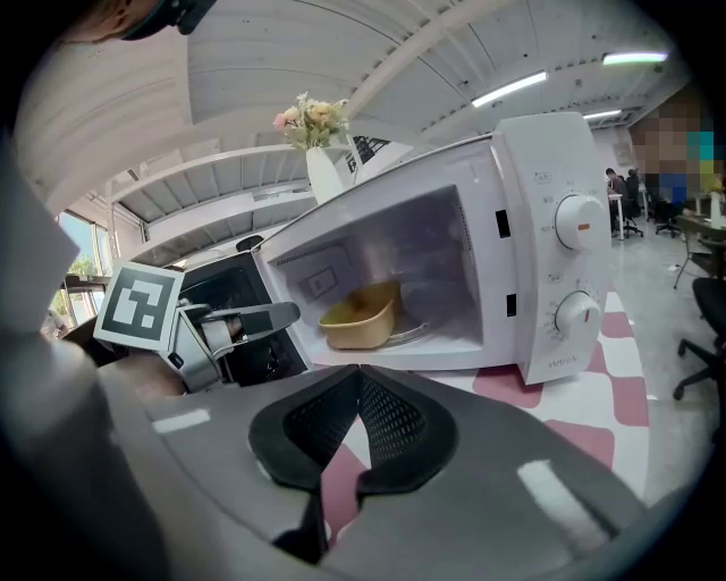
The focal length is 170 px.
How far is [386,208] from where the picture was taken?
156mm

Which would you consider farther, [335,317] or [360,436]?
[335,317]

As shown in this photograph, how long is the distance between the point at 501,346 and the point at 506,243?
11.1 cm

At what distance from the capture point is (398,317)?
0.982ft

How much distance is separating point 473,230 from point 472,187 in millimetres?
37

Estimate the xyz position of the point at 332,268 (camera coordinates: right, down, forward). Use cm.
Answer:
(-7.7, -4.5, 44.9)

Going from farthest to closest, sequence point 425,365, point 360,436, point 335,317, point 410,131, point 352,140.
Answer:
1. point 410,131
2. point 352,140
3. point 335,317
4. point 425,365
5. point 360,436

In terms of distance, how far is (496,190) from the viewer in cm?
10.9

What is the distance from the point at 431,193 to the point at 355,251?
1.167 feet

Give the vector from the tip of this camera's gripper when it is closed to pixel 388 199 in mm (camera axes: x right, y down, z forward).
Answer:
(32, -135, 45)

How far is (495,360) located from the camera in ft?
0.519

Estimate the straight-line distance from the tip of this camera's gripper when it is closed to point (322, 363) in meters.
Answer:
0.216

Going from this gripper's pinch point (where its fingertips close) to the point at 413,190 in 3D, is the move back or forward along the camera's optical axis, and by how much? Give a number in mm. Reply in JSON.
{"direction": "forward", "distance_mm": 33}

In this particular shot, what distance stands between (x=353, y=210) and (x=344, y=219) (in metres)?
0.015

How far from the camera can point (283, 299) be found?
27.4 cm

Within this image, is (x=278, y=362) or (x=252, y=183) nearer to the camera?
(x=278, y=362)

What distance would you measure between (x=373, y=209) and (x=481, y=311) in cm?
15.1

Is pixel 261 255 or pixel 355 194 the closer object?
pixel 355 194

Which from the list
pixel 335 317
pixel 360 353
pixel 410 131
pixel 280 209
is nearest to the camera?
pixel 360 353

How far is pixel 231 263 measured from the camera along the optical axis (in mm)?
220

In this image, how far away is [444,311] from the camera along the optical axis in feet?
0.885

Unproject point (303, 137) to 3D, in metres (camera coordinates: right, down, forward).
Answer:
(-0.140, -0.354, 0.324)

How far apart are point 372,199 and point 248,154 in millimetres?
1348

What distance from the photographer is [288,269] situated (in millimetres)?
297

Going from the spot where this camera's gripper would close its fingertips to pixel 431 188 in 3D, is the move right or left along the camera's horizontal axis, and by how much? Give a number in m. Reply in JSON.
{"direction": "right", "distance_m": 0.068}

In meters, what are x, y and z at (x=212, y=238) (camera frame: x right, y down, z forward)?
(-1.184, -0.370, 1.085)

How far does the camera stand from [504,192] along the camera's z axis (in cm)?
10.6
